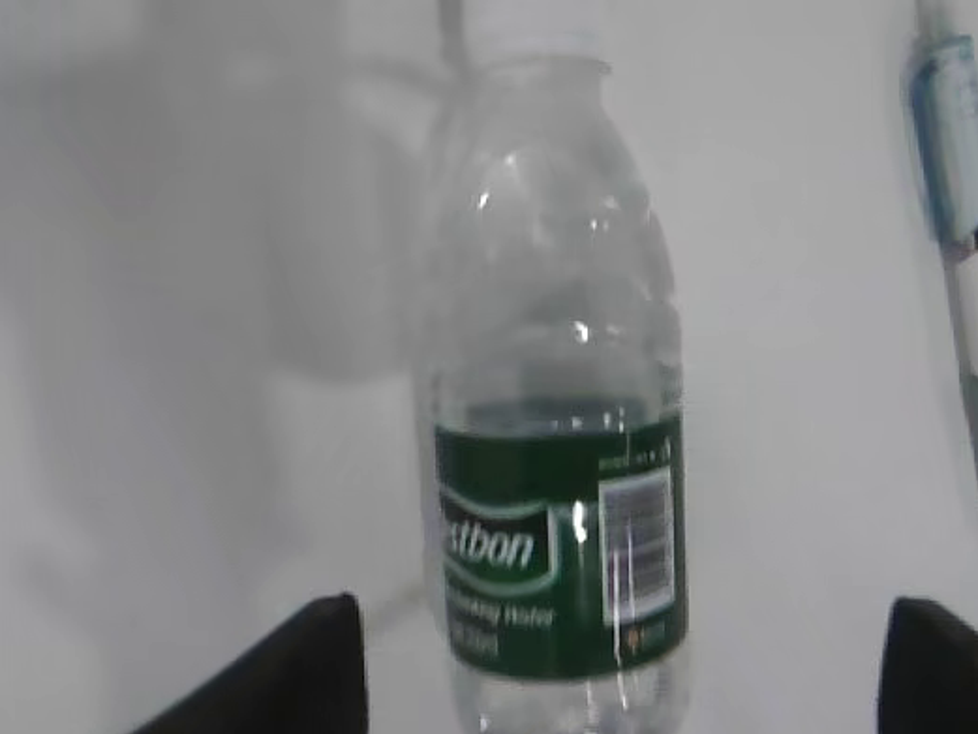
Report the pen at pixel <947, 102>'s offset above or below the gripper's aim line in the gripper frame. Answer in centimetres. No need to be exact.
6 up
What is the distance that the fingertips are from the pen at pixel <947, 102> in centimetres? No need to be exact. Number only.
17
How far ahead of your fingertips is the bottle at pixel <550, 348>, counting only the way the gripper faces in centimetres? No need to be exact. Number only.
9
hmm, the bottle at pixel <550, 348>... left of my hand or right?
left
